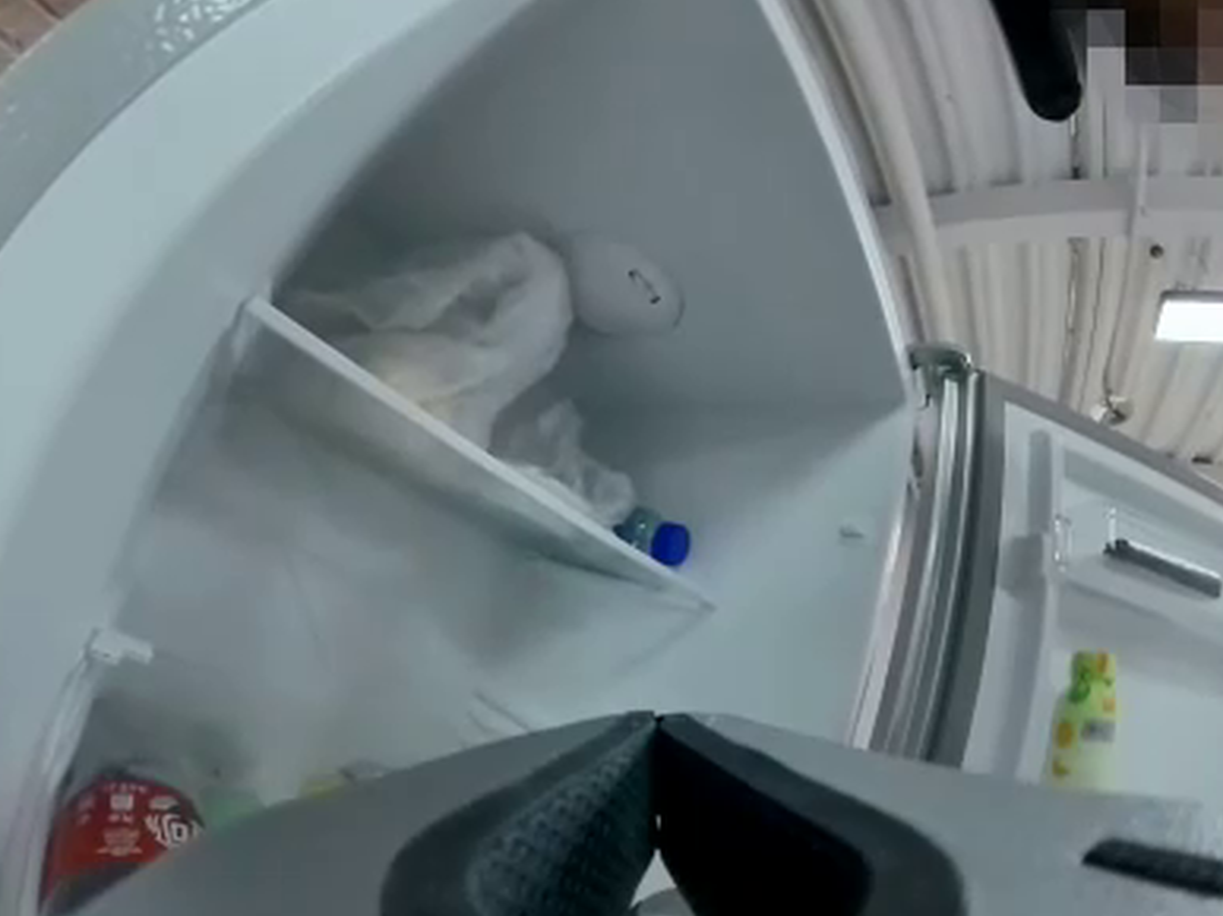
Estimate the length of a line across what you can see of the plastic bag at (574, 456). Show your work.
True size ≈ 12.3 cm
Edge pixels: (520, 421), (634, 495)
Apparent size = √((634 - 520)² + (495 - 421)²) = 136 px
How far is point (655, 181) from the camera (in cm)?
29.6
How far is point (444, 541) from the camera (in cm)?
52.3
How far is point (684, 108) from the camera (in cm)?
24.2
